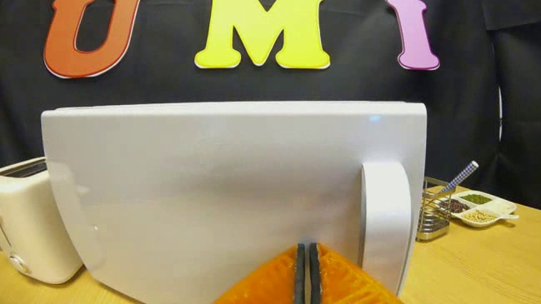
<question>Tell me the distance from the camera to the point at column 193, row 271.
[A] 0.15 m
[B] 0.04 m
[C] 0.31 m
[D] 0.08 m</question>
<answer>[A] 0.15 m</answer>
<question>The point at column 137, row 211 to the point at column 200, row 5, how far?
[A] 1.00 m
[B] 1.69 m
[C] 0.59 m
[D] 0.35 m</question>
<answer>[C] 0.59 m</answer>
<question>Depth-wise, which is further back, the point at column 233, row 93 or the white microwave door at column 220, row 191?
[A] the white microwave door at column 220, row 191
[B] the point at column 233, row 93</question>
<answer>[B] the point at column 233, row 93</answer>
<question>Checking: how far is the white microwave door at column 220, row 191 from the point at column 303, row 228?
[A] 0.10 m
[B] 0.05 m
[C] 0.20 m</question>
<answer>[B] 0.05 m</answer>
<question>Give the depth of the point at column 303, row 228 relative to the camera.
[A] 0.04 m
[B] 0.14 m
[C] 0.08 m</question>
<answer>[B] 0.14 m</answer>
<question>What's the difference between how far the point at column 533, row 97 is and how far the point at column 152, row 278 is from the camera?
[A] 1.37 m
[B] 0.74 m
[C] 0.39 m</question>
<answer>[C] 0.39 m</answer>
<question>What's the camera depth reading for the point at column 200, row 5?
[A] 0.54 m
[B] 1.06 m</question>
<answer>[A] 0.54 m</answer>
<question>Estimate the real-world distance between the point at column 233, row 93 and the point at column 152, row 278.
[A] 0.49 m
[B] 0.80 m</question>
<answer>[A] 0.49 m</answer>
